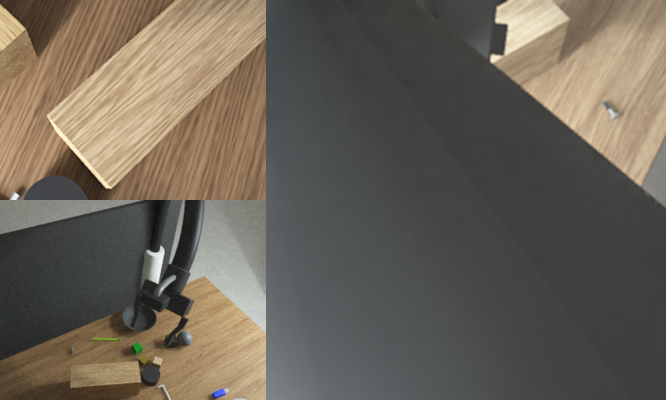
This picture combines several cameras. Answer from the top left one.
The depth at the surface at (x=262, y=185) is 0.341m.
The surface at (x=13, y=36) appears at a camera distance of 0.272m.
In camera coordinates, the surface at (x=185, y=70) has a depth of 0.265m.
